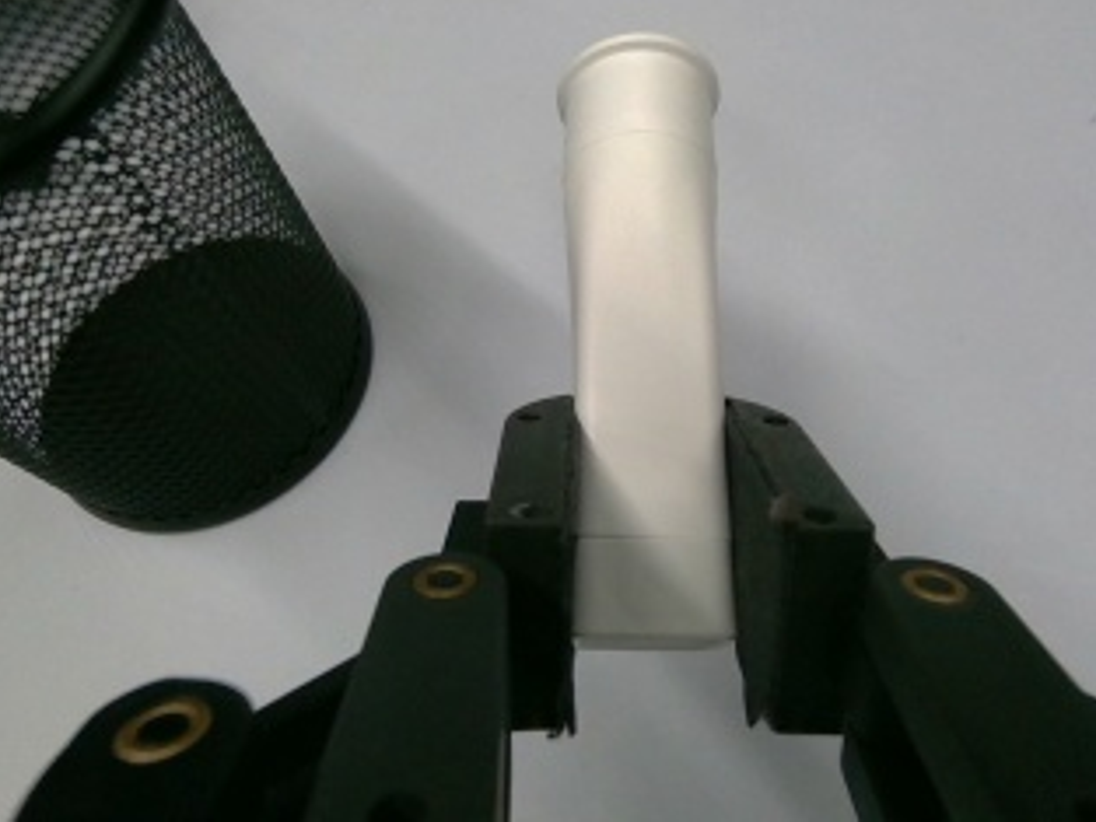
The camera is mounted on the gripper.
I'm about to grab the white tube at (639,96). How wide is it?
20 mm
